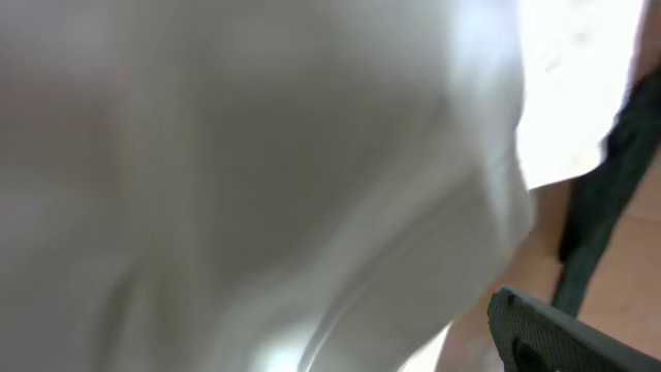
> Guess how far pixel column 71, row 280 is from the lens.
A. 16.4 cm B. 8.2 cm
B. 8.2 cm
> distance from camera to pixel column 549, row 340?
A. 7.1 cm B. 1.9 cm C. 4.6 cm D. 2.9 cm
A. 7.1 cm
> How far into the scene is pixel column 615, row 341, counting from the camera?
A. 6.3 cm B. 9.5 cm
A. 6.3 cm
